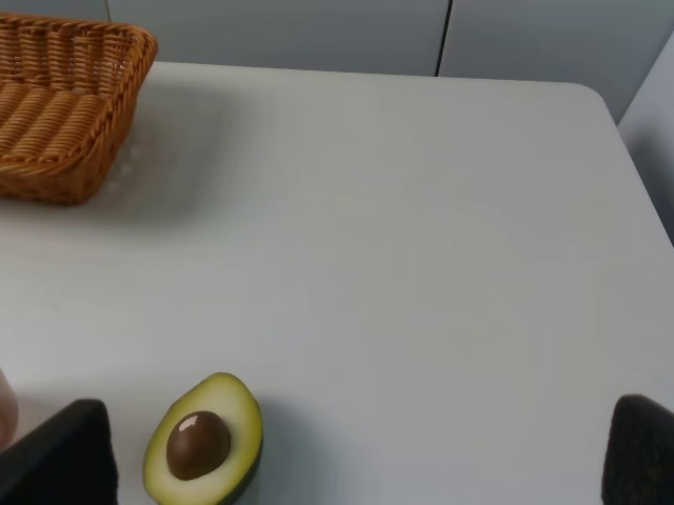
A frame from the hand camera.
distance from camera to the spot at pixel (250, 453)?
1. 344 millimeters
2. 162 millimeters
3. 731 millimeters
1

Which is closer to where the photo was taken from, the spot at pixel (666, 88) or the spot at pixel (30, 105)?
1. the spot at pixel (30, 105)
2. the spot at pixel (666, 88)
1

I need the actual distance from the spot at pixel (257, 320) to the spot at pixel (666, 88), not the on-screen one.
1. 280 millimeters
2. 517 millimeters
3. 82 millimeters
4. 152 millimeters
2

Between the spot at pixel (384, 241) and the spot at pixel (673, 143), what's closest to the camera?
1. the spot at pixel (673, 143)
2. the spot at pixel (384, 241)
2

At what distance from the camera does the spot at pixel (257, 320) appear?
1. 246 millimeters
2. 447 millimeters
2

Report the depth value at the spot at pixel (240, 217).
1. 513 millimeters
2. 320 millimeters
1

